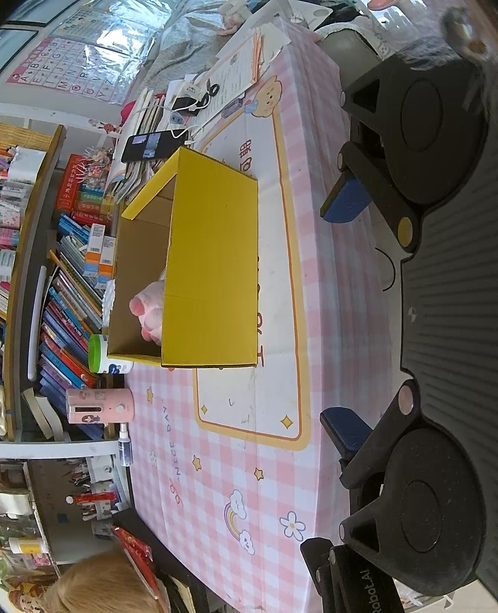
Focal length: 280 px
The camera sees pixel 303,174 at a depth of 30 centimetres.
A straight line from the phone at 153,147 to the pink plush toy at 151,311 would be 44 centimetres long.
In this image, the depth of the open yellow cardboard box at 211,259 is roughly 29 centimetres.
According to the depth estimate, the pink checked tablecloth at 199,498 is 40 centimetres from the camera.
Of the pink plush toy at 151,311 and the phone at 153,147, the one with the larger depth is the phone.
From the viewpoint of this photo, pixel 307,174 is 30 centimetres away.
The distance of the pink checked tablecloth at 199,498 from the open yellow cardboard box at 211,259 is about 37 centimetres.
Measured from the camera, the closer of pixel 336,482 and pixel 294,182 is pixel 336,482.
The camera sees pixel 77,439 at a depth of 63 centimetres.
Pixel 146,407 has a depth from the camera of 56 centimetres.
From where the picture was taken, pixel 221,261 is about 30 centimetres away.
